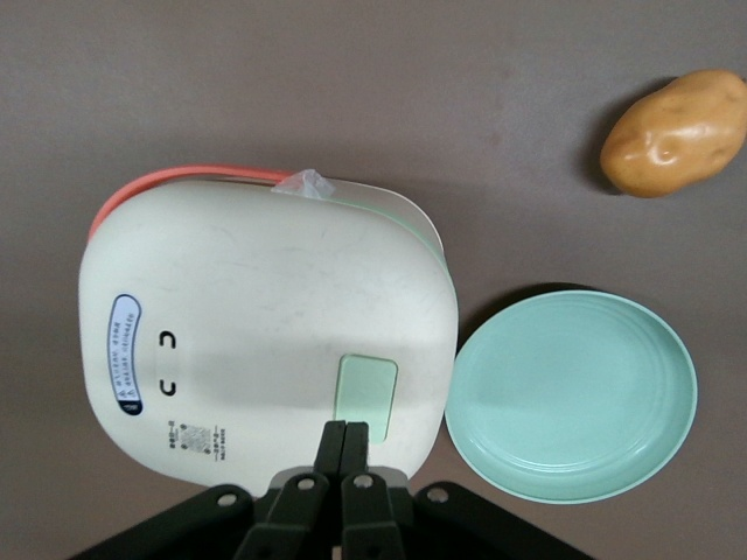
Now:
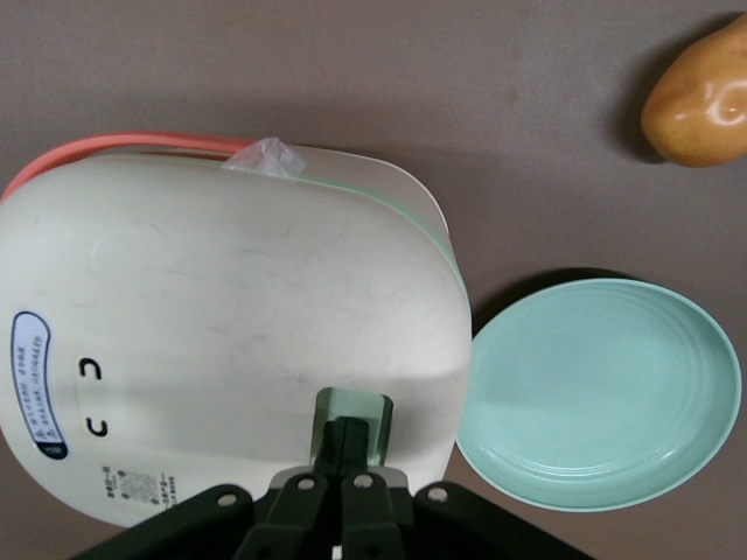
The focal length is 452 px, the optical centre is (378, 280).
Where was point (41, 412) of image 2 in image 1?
[125, 375]
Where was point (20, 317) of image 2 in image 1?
[119, 299]
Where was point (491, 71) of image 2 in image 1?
[478, 119]
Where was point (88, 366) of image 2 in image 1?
[166, 338]
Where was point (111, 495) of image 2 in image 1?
[172, 446]
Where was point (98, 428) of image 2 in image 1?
[168, 389]
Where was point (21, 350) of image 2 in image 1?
[117, 325]
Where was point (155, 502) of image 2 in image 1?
[208, 452]
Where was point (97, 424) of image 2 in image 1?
[168, 385]
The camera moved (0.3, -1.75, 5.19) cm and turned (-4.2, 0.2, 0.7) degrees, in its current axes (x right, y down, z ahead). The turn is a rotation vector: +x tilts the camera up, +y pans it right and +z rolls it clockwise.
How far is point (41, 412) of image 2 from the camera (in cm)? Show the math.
Match in image 1: (125, 375)
Lens distortion: small
With the camera's turn undone = (125, 375) rotated by (4.2, -0.2, -0.7) degrees = (127, 344)
Shift in x = 127 - 41 = 86 px
Pixels from centre = 127 - 378 = -251 px
Depth = (focal length · move right - pixels from centre · move ahead) / shift = (452 · 0.3 - (-251) · 5.19) / 86 = (135.6 - (-1302.69)) / 86 = 1438.29 / 86 = 16.7 cm
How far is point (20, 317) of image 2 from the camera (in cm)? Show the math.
Match in image 1: (119, 299)
Lens distortion: small
With the camera's turn undone = (119, 299) rotated by (4.2, -0.2, -0.7) degrees = (117, 269)
Shift in x = 117 - 20 = 97 px
Pixels from centre = 117 - 378 = -261 px
Depth = (focal length · move right - pixels from centre · move ahead) / shift = (452 · 0.3 - (-261) · 5.19) / 97 = (135.6 - (-1354.59)) / 97 = 1490.19 / 97 = 15.4 cm
